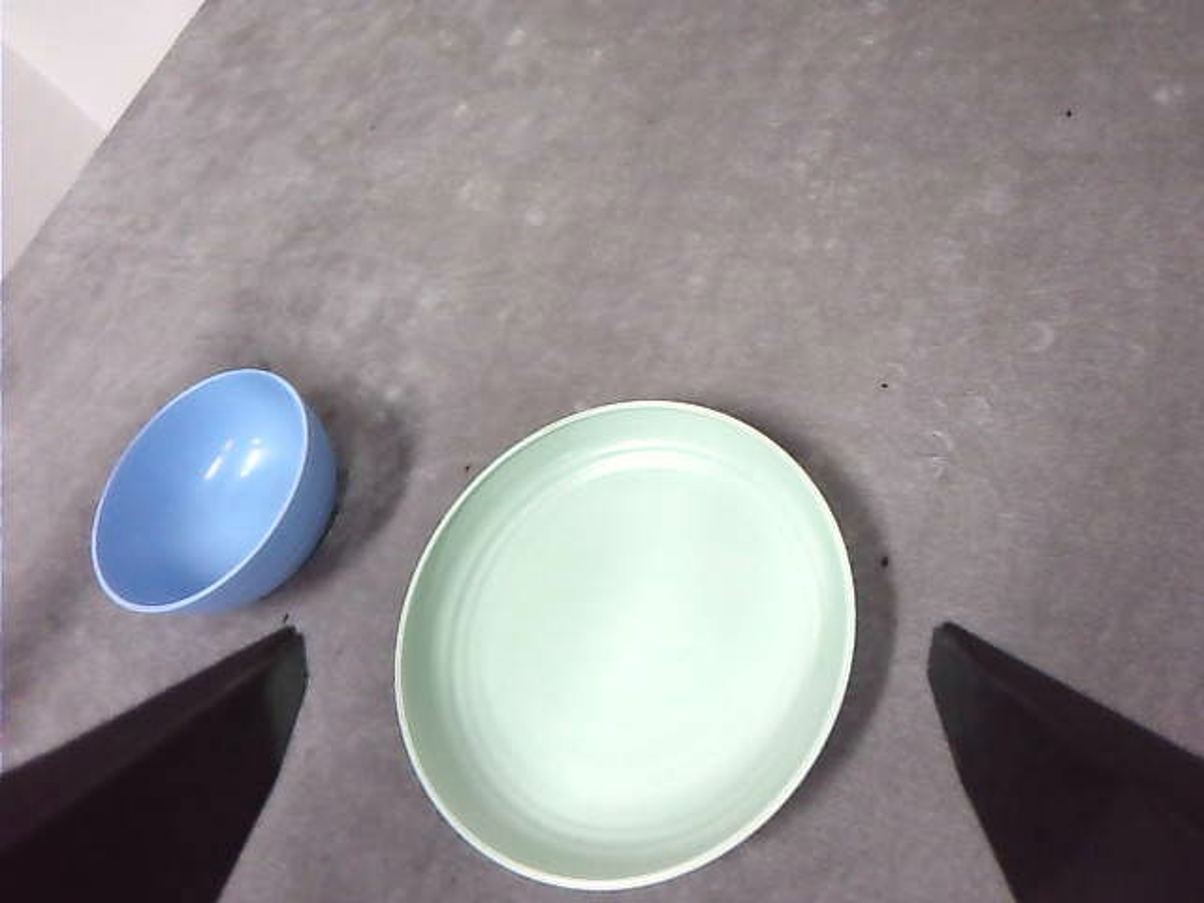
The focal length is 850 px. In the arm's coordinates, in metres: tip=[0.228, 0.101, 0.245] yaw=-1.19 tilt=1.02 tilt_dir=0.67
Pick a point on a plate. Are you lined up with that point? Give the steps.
Plate: pixel (625, 642)
Spot straight below the gripper: (886, 865)
Gap right in the image: about -0.091 m
Gap up in the image: about 0.086 m
Image right, in the arm's axes = (cos(yaw), sin(yaw)) = (cos(-1.19), sin(-1.19)) = (0.372, -0.928)
Image up, in the arm's axes = (-sin(yaw), cos(yaw)) = (0.928, 0.372)
Move = gap right * image right + gap up * image up = -0.091 * (0.372, -0.928) + 0.086 * (0.928, 0.372) = (0.046, 0.116) m
Goal = tip + move = (0.228, 0.101) + (0.046, 0.116) = (0.274, 0.217) m
Distance to move = sqrt(0.046^2 + 0.116^2) = 0.125 m
Lined up (within 0.02 m)? 0.125 >= 0.02, so no
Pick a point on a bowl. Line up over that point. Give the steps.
Bowl: pixel (213, 490)
Spot straight below the gripper: (886, 865)
Gap right in the image: about -0.335 m
Gap up in the image: about 0.203 m
Image right, in the arm's axes = (cos(yaw), sin(yaw)) = (cos(-1.19), sin(-1.19)) = (0.372, -0.928)
Image up, in the arm's axes = (-sin(yaw), cos(yaw)) = (0.928, 0.372)
Move = gap right * image right + gap up * image up = -0.335 * (0.372, -0.928) + 0.203 * (0.928, 0.372) = (0.064, 0.386) m
Goal = tip + move = (0.228, 0.101) + (0.064, 0.386) = (0.292, 0.487) m
Distance to move = sqrt(0.064^2 + 0.386^2) = 0.391 m
Lined up to begin with (within 0.02 m)? 0.391 >= 0.02, so no
